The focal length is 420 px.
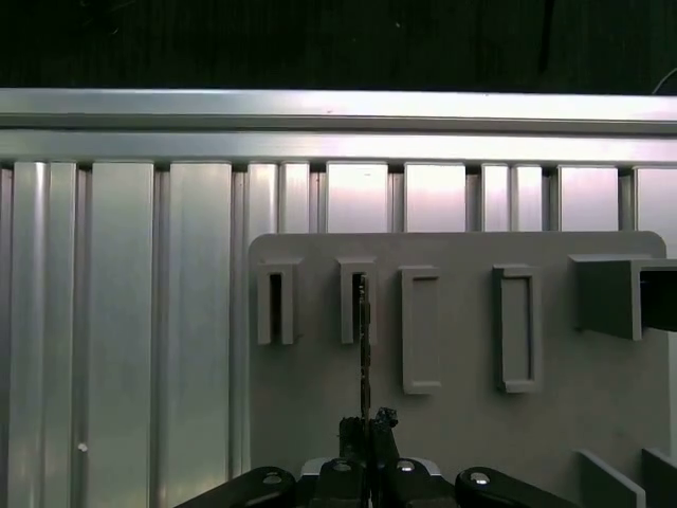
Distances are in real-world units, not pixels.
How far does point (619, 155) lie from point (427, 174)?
100 millimetres

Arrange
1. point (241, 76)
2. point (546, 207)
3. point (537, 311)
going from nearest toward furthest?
point (537, 311)
point (546, 207)
point (241, 76)

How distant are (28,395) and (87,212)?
3.81 inches

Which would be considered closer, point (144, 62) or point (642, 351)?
point (642, 351)

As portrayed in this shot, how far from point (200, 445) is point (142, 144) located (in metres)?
0.15

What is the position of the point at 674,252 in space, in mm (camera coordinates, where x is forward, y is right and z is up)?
(213, 173, 4)

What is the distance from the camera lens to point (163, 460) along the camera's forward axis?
210 millimetres

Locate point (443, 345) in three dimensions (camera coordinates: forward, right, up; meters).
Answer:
(0.204, 0.052, -0.042)

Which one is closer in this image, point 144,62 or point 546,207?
point 546,207

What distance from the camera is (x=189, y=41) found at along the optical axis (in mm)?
1049

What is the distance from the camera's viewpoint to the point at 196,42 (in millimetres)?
1049

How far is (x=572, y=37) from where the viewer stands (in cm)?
107.0

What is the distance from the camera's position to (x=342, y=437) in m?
0.15

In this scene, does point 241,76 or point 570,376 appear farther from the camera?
point 241,76

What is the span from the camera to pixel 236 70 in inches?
41.20

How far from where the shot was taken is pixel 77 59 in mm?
1044

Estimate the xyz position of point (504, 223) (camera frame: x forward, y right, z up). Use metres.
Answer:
(0.212, 0.085, 0.018)

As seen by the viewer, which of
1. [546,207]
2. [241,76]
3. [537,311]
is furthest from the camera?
[241,76]

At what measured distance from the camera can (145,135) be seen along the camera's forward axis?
211mm

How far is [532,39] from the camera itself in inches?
41.95

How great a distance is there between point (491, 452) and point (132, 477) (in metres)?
0.18

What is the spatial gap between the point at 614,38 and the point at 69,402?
137.5 centimetres

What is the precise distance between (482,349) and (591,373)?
56 mm
